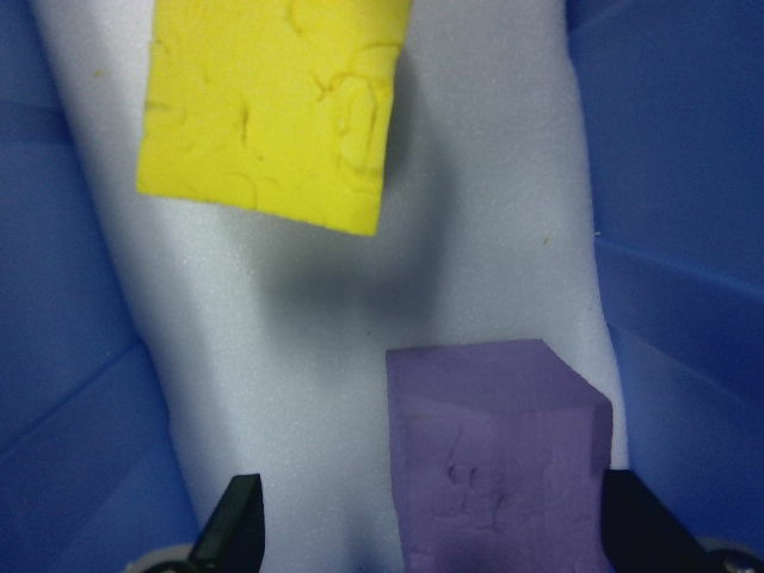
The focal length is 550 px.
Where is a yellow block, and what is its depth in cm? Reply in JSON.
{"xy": [275, 108], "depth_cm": 13.1}
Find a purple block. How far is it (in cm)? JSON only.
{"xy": [496, 455], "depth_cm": 15.0}
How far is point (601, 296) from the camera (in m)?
0.207
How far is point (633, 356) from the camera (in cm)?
19.5
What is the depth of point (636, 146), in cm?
16.4
